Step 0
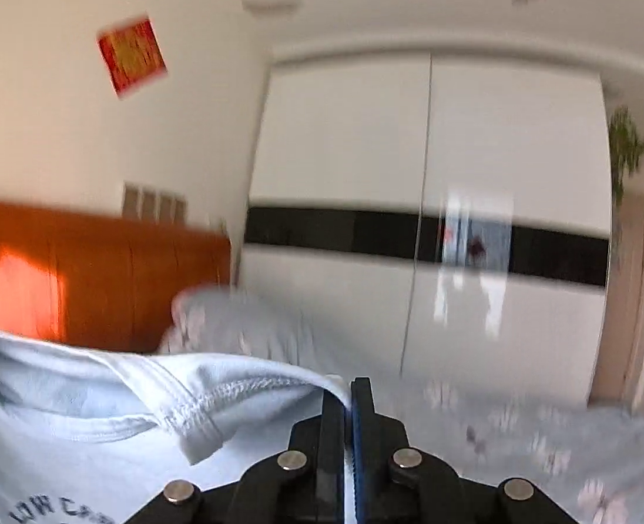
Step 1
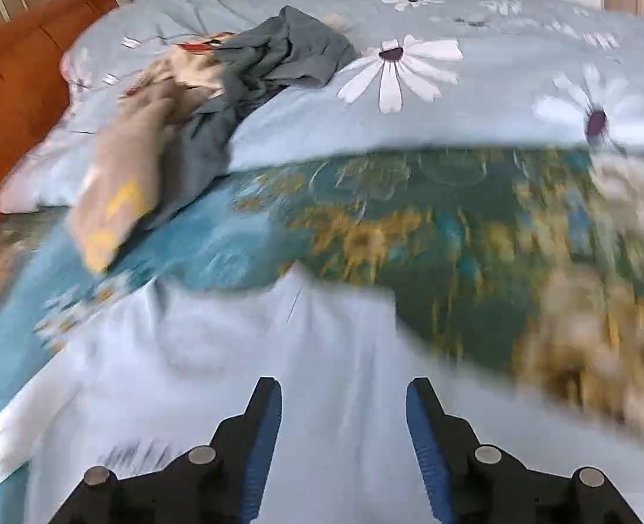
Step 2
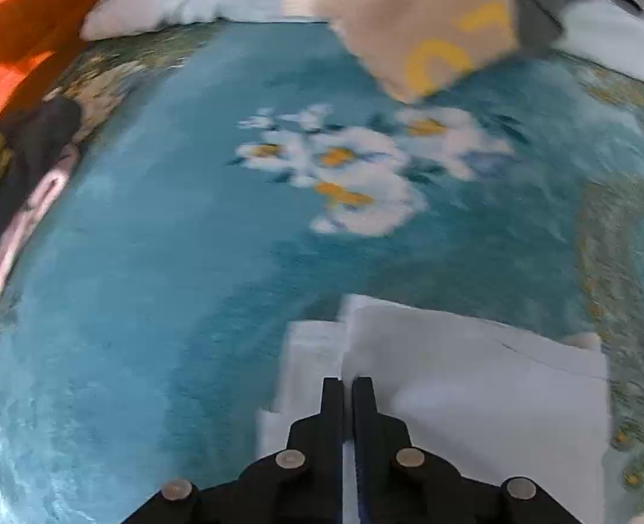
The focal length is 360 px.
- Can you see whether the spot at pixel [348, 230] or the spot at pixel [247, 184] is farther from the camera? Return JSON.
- {"value": "spot at pixel [247, 184]"}
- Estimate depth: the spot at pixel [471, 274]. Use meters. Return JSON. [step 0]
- {"value_m": 1.70}
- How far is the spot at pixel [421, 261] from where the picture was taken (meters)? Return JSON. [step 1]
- {"value_m": 0.27}
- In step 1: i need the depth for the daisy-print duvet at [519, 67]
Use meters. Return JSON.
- {"value_m": 0.33}
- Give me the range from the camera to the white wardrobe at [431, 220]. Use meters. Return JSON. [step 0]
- {"value_m": 1.80}
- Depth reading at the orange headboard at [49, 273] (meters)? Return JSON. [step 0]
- {"value_m": 0.99}
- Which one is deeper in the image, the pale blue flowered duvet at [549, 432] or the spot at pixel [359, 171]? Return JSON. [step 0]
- {"value": "spot at pixel [359, 171]"}
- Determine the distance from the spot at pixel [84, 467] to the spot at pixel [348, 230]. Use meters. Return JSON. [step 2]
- {"value_m": 0.27}
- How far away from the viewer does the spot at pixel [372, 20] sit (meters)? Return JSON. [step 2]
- {"value_m": 0.26}
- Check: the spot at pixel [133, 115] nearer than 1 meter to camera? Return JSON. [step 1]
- {"value": true}
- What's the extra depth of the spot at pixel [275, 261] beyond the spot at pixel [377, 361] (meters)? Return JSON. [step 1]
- {"value_m": 0.10}
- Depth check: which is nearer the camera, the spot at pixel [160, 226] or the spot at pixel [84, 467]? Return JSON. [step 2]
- {"value": "spot at pixel [84, 467]"}
